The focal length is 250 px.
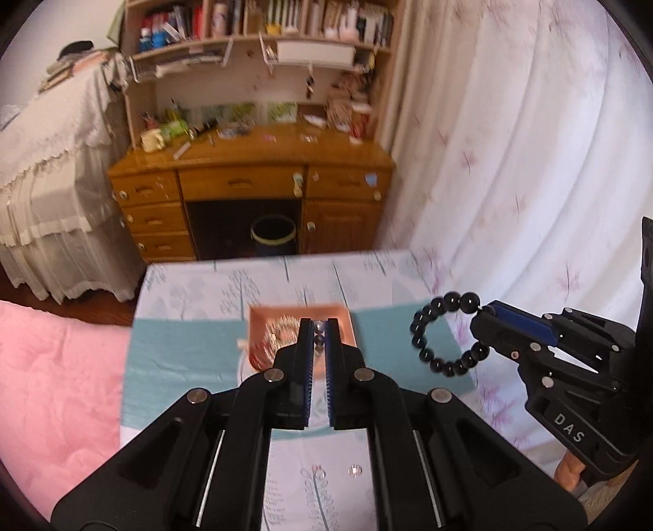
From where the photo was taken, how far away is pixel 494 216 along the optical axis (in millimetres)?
482

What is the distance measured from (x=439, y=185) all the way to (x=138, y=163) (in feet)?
3.581

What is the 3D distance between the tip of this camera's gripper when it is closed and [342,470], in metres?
0.324

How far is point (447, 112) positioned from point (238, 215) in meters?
1.026

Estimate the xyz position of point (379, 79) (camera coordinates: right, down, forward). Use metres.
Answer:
(0.275, -0.835, 0.949)

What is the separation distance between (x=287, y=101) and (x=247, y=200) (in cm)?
60.4

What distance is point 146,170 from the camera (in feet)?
2.464

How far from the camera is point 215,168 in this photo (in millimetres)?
820

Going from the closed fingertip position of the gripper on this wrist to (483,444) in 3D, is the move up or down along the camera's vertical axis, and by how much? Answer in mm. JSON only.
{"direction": "down", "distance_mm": 17}

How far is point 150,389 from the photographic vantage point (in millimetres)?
319

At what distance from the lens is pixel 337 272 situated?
0.569m

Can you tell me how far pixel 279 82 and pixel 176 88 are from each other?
0.564 meters

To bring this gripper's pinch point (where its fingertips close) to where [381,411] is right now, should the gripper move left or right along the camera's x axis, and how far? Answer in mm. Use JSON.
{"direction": "right", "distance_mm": 17}

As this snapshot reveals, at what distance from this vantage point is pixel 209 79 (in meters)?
0.963

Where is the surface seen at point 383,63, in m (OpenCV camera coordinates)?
(0.285, -0.880, 0.866)

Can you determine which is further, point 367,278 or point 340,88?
point 340,88

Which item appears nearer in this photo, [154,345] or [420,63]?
[154,345]

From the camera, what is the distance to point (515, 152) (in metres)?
0.393

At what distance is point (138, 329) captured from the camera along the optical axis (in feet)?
1.291

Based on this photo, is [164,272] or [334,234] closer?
[164,272]

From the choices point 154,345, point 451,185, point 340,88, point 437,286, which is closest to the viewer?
point 154,345

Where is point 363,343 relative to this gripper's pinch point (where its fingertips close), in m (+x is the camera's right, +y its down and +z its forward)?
(0.079, 0.126, 0.316)

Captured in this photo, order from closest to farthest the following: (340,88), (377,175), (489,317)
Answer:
(489,317)
(377,175)
(340,88)

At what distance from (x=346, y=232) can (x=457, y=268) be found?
584mm

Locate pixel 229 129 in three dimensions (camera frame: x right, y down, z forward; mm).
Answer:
(-435, -607, 1029)

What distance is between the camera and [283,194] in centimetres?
94.5

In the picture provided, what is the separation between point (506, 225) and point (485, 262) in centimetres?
10.9
